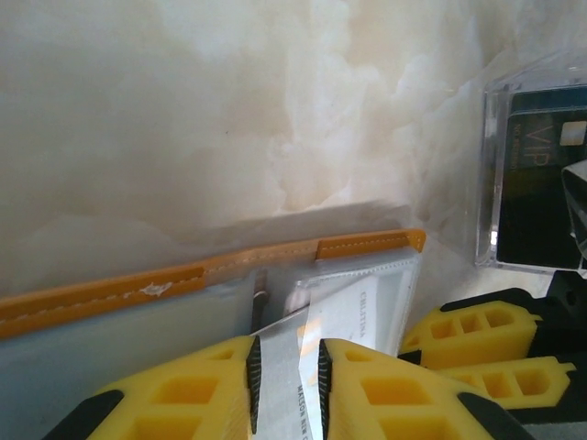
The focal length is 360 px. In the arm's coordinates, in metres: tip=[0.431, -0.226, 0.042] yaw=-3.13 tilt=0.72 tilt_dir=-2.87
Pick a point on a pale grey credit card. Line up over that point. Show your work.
Pale grey credit card: at (282, 335)
Spot straight below the gripper: (281, 348)
Error right in the image ≈ 0.000 m
Error up in the image ≈ 0.004 m
Image right, in the arm's axes = (cos(yaw), sin(yaw)) = (cos(-3.13), sin(-3.13)) = (-1.000, -0.012)
Image up, in the arm's axes = (-sin(yaw), cos(yaw)) = (0.012, -1.000)
Move = error right * image right + error up * image up = 0.000 * (-1.000, -0.012) + 0.004 * (0.012, -1.000) = (0.000, -0.004) m
Target = tip + move = (0.431, -0.226) + (0.000, -0.004) = (0.431, -0.230) m
Distance to move = sqrt(0.000^2 + (-0.004)^2) = 0.004 m
Lined up before moving (within 0.02 m)? 0.004 < 0.02, so yes
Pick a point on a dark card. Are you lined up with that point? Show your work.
Dark card: at (537, 174)
Spot straight below the gripper: (281, 348)
Error right in the image ≈ 0.154 m
Error up in the image ≈ 0.033 m
Image right, in the arm's axes = (cos(yaw), sin(yaw)) = (cos(-3.13), sin(-3.13)) = (-1.000, -0.012)
Image up, in the arm's axes = (-sin(yaw), cos(yaw)) = (0.012, -1.000)
Move = error right * image right + error up * image up = 0.154 * (-1.000, -0.012) + 0.033 * (0.012, -1.000) = (-0.154, -0.035) m
Target = tip + move = (0.431, -0.226) + (-0.154, -0.035) = (0.277, -0.261) m
Distance to move = sqrt((-0.154)^2 + (-0.035)^2) = 0.158 m
Lined up (within 0.02 m)? 0.158 >= 0.02, so no
